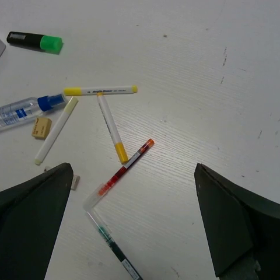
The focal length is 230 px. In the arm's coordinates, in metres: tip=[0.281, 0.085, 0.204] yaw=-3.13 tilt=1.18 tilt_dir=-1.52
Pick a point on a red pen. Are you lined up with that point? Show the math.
Red pen: pixel (125, 166)
Where the gripper would land if lowered straight down: (151, 192)
Gap right in the image ≈ -0.038 m
Gap up in the image ≈ 0.036 m
Image right, in the arm's axes = (cos(yaw), sin(yaw)) = (cos(-3.13), sin(-3.13)) = (-1.000, -0.012)
Image up, in the arm's axes = (-sin(yaw), cos(yaw)) = (0.012, -1.000)
Move = gap right · image right + gap up · image up = -0.038 · (-1.000, -0.012) + 0.036 · (0.012, -1.000) = (0.038, -0.036) m
New position = tip + move = (0.281, 0.085) + (0.038, -0.036) = (0.319, 0.049) m
Length of the move = √(0.038² + (-0.036)²) = 0.052 m
Lined up (within 0.02 m)? 0.052 ≥ 0.02, so no
